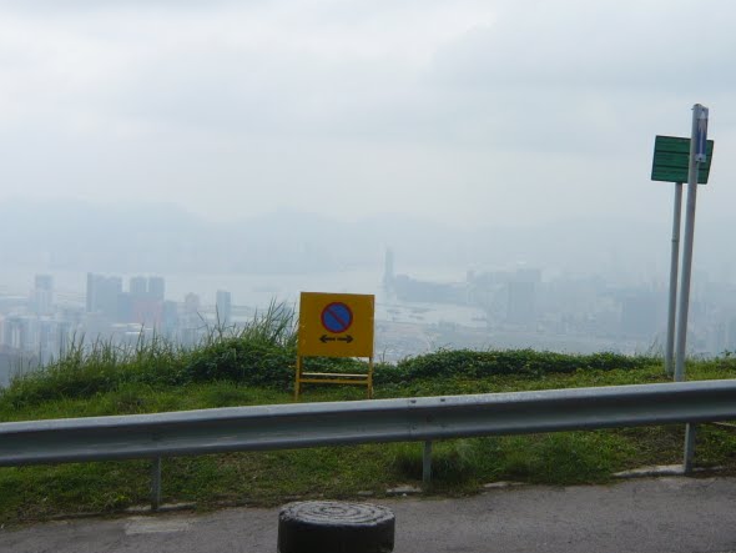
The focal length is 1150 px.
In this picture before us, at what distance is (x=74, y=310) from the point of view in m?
28.3

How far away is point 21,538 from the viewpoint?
7.58 m

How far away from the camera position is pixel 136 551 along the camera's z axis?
279 inches

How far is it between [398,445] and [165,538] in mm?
2274

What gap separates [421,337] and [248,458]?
24.1 ft

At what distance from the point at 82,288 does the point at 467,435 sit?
101 feet

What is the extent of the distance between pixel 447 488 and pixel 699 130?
455cm

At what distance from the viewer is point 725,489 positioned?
8.07 m

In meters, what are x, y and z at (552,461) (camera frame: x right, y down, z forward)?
(1.39, 1.39, 8.64)

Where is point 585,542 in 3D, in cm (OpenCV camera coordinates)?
(132, 161, 693)

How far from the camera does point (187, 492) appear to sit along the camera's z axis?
8.39 meters

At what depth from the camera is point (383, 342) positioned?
43.4 feet

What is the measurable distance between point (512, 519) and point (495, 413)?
39.3 inches

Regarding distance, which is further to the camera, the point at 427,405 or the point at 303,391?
the point at 303,391

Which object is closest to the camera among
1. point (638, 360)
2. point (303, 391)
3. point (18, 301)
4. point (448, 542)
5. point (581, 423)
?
point (448, 542)

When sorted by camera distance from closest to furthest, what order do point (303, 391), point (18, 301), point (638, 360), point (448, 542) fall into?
1. point (448, 542)
2. point (303, 391)
3. point (638, 360)
4. point (18, 301)

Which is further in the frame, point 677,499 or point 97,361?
point 97,361

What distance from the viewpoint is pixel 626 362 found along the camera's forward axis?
1262 centimetres

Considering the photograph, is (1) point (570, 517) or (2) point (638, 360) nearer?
(1) point (570, 517)

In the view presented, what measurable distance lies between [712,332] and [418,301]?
369 inches

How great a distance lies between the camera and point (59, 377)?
1144cm

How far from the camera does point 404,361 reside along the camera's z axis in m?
12.2

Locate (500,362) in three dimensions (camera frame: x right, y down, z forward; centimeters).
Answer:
(138, 90, 1192)
